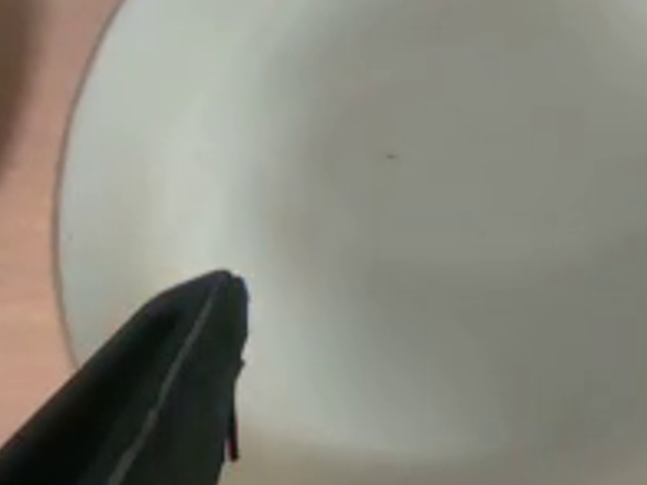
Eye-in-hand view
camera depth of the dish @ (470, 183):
20.8 centimeters
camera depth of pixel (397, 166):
21.6 centimeters
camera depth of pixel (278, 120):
22.7 centimeters
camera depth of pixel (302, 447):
21.2 centimeters
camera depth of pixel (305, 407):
21.5 centimeters
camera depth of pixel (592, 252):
19.4 centimeters
